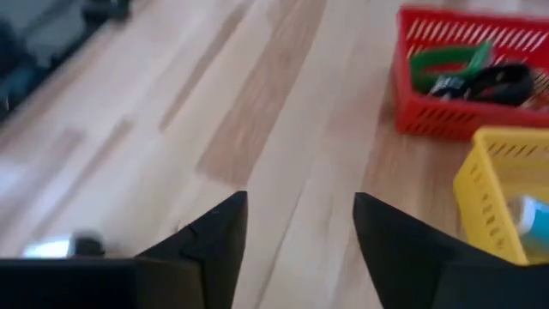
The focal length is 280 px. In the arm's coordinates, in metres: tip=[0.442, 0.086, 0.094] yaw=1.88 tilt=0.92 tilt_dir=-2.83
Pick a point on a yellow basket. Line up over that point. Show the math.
Yellow basket: pixel (503, 171)
Going straight down, the gripper lands at: (288, 259)
Offset right in the picture ~ 0.165 m
Offset up in the picture ~ 0.061 m
Picture right, in the arm's axes = (cos(yaw), sin(yaw)) = (cos(1.88), sin(1.88)) = (-0.304, 0.953)
Picture up, in the arm's axes = (-sin(yaw), cos(yaw)) = (-0.953, -0.304)
Move = offset right * picture right + offset up * picture up = 0.165 * (-0.304, 0.953) + 0.061 * (-0.953, -0.304) = (-0.108, 0.139) m
Target = tip + move = (0.442, 0.086) + (-0.108, 0.139) = (0.334, 0.225) m
Length of the move = sqrt((-0.108)**2 + 0.139**2) = 0.176 m
Lined up already (within 0.02 m)? 0.176 >= 0.02, so no
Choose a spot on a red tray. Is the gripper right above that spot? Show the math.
Red tray: pixel (431, 27)
Going straight down, the gripper lands at: (288, 259)
Offset right in the picture ~ 0.135 m
Offset up in the picture ~ 0.195 m
Picture right, in the arm's axes = (cos(yaw), sin(yaw)) = (cos(1.88), sin(1.88)) = (-0.304, 0.953)
Picture up, in the arm's axes = (-sin(yaw), cos(yaw)) = (-0.953, -0.304)
Move = offset right * picture right + offset up * picture up = 0.135 * (-0.304, 0.953) + 0.195 * (-0.953, -0.304) = (-0.227, 0.069) m
Target = tip + move = (0.442, 0.086) + (-0.227, 0.069) = (0.215, 0.155) m
Length of the move = sqrt((-0.227)**2 + 0.069**2) = 0.237 m
Lined up (within 0.02 m)? 0.237 >= 0.02, so no
